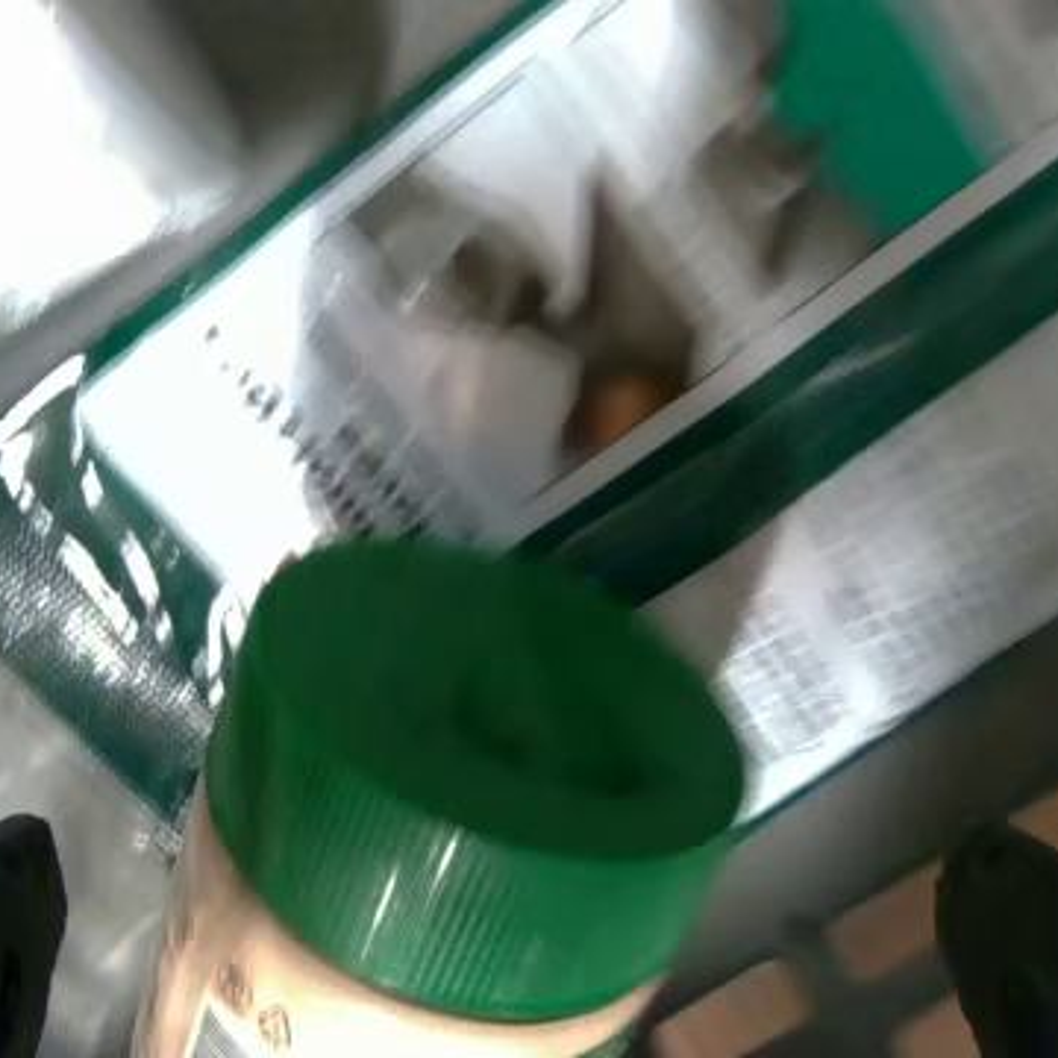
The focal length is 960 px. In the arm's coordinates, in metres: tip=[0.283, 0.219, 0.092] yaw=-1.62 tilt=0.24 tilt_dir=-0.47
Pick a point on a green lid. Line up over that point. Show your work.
Green lid: at (448, 897)
Where the gripper would land: (487, 867)
Error right in the picture: about -0.004 m
Error up in the picture: about -0.001 m
Picture right, in the arm's axes = (cos(yaw), sin(yaw)) = (cos(-1.62), sin(-1.62)) = (-0.049, -0.999)
Picture up, in the arm's axes = (-sin(yaw), cos(yaw)) = (0.999, -0.049)
Move = error right * picture right + error up * picture up = -0.004 * (-0.049, -0.999) + (-0.001) * (0.999, -0.049) = (-0.001, 0.004) m
Goal = tip + move = (0.283, 0.219) + (-0.001, 0.004) = (0.282, 0.223) m
Length of the move = sqrt((-0.001)^2 + 0.004^2) = 0.004 m
Lined up to begin with (within 0.02 m)? 0.004 < 0.02, so yes
